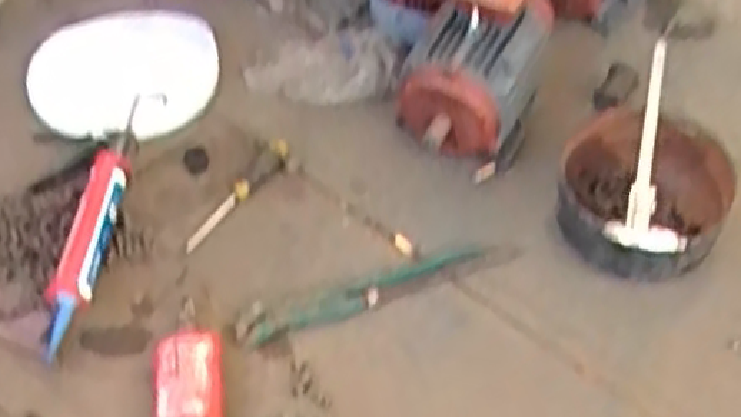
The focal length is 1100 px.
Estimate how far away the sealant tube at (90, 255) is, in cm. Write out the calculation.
Endpoints: (121, 153), (46, 360)
Real size: about 29.3 cm
Apparent size = sqrt((121 - 46)^2 + (360 - 153)^2) = 220 px
Depth = focal length * real size / apparent size = 1100 * 29.3 / 220 = 146.5 cm
